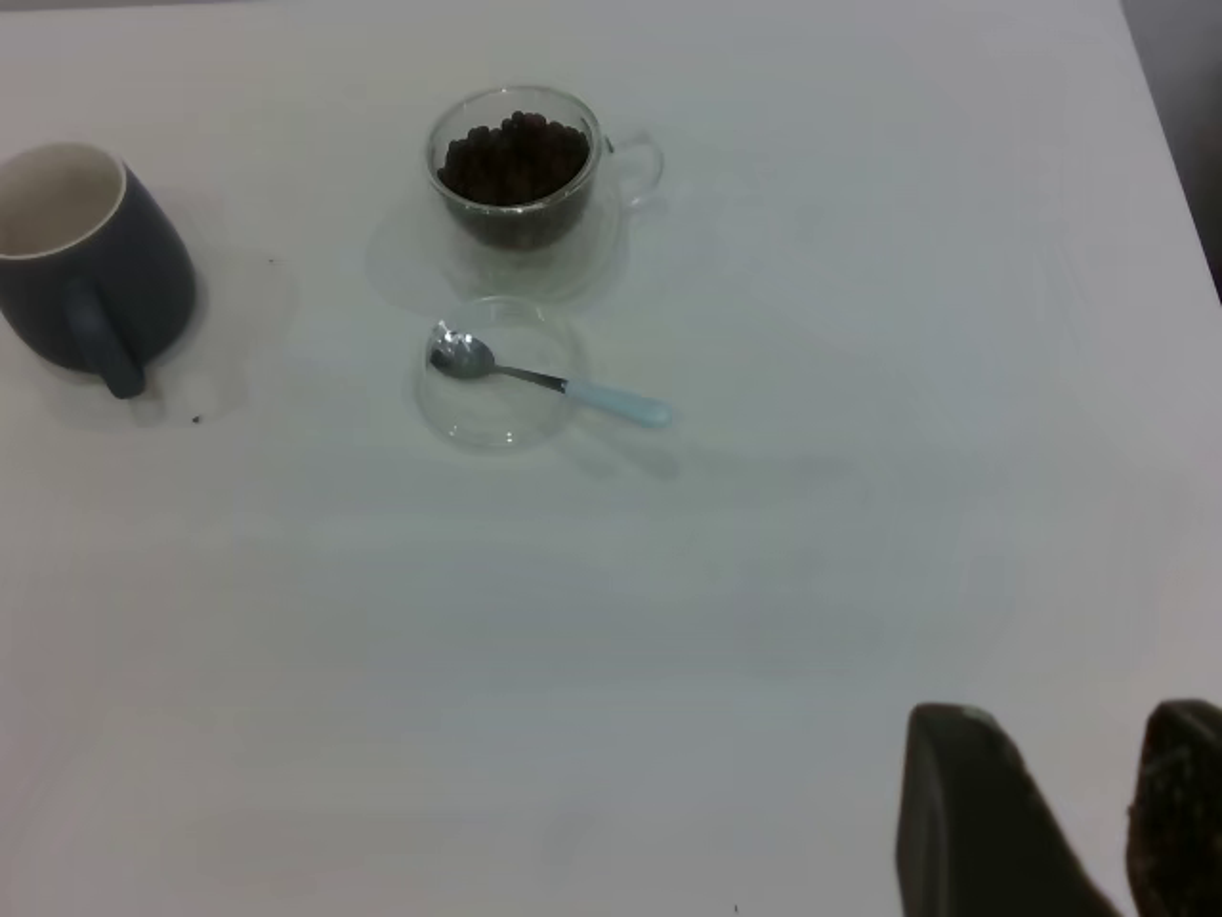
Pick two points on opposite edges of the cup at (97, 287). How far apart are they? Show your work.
Real size ≈ 11.3 cm
Edge pixels: (97, 149), (97, 373)
Size in pixels = 373 - 149 = 224 px
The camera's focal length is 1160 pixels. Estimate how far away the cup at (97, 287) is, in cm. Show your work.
Depth = focal length × real size / size in pixels = 1160 × 11.3 / 224 = 58.5 cm
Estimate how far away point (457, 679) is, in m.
0.498
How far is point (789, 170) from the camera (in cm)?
64.2
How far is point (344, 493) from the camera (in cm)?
55.1
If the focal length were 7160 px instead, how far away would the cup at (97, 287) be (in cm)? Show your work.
Depth = focal length × real size / size in pixels = 7160 × 11.3 / 224 = 361.2 cm
